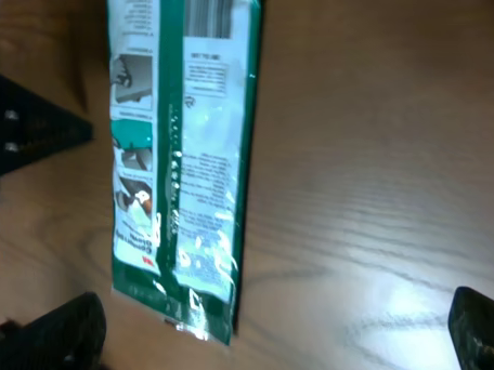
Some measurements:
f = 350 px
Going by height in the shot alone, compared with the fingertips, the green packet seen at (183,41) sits higher.
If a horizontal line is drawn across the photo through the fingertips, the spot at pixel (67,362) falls below it.
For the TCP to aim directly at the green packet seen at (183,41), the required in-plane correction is 61 millimetres to the left and 66 millimetres up.
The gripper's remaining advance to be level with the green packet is 190 millimetres.
